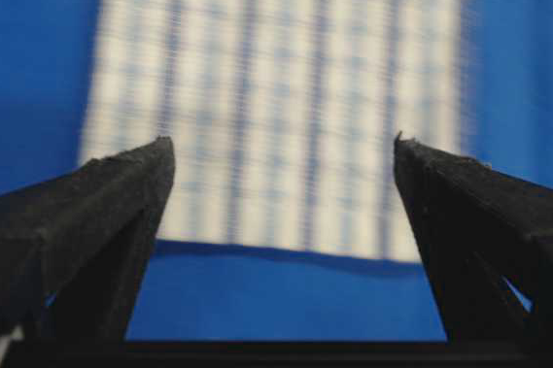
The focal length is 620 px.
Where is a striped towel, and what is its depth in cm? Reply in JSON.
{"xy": [277, 37], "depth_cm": 24.1}
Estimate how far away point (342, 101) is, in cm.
23.8
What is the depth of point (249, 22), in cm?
24.0
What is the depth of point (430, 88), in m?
0.240
